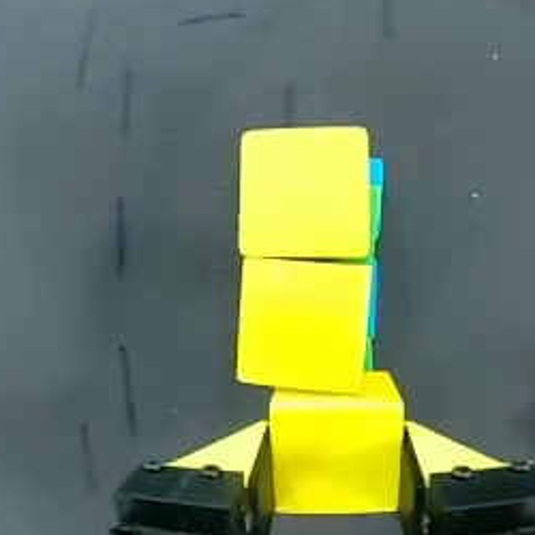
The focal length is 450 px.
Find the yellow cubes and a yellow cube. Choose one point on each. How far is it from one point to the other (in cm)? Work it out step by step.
Yellow cubes: at (304, 189), depth ≈ 10.2 cm
Yellow cube: at (337, 452), depth ≈ 10.1 cm
Gap in the image plane ≈ 6.3 cm
Depth gap = 10.2 - 10.1 = 0.1 cm
Straight-line distance = √(gap in the image plane² + depth gap²) = √(6.3² + 0.1²) = 6.3 cm
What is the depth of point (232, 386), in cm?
19.5
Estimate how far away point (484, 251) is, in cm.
18.6
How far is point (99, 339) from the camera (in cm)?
20.0
